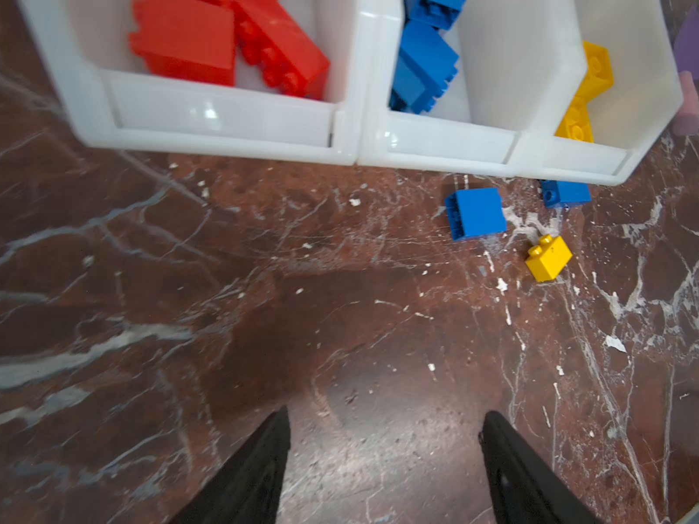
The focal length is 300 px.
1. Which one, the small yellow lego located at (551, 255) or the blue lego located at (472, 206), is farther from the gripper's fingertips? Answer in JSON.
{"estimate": "small yellow lego"}
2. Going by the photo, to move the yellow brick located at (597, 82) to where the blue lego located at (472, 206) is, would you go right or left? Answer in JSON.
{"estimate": "left"}
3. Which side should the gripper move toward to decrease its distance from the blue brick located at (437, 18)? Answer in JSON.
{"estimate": "right"}
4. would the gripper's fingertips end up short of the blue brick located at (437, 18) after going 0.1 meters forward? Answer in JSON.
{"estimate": true}
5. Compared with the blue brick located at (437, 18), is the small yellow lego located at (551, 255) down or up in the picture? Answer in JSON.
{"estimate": "down"}
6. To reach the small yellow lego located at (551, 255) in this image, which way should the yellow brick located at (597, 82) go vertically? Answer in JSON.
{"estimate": "down"}
